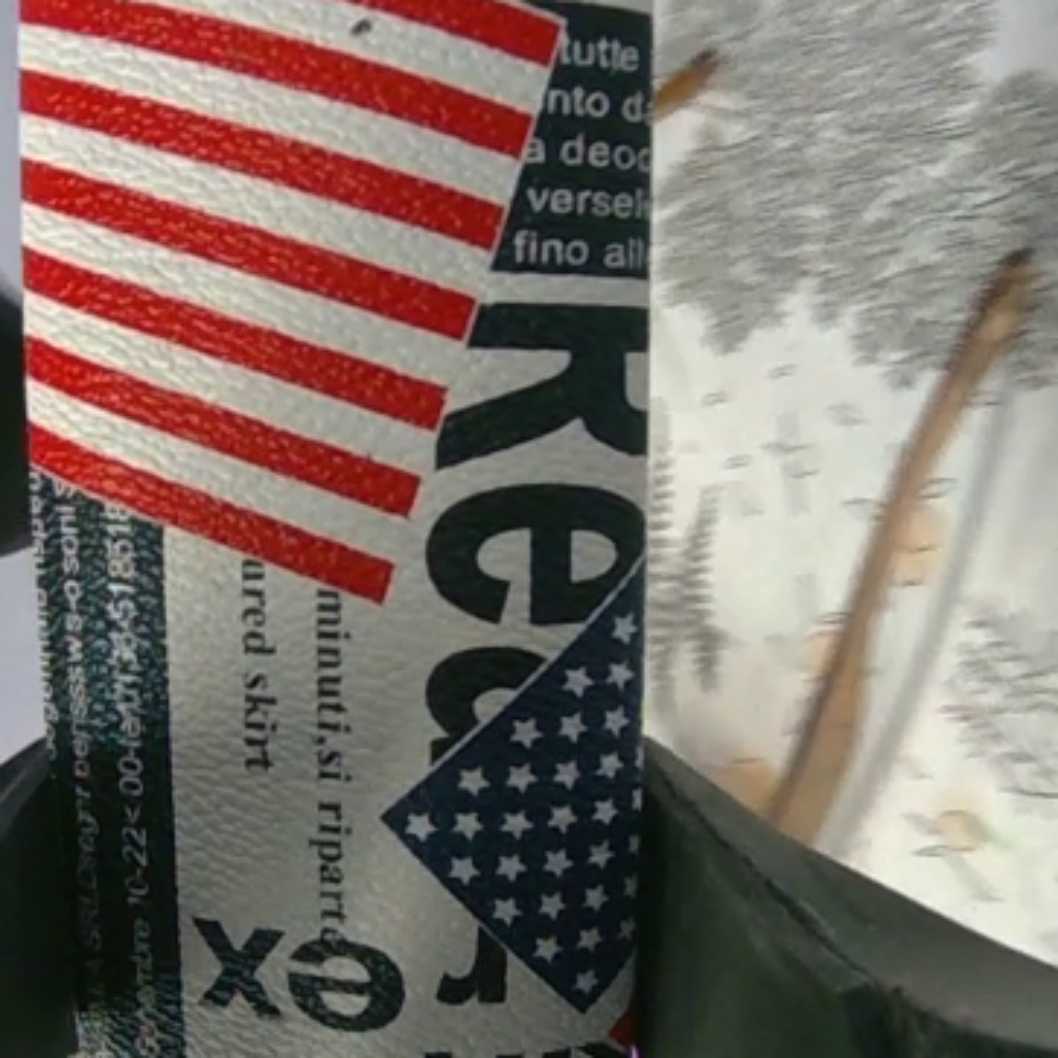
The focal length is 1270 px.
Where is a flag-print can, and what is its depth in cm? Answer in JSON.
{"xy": [333, 56], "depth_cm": 10.4}
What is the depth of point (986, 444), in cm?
22.3
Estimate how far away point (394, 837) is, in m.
0.117
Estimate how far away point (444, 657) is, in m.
0.113
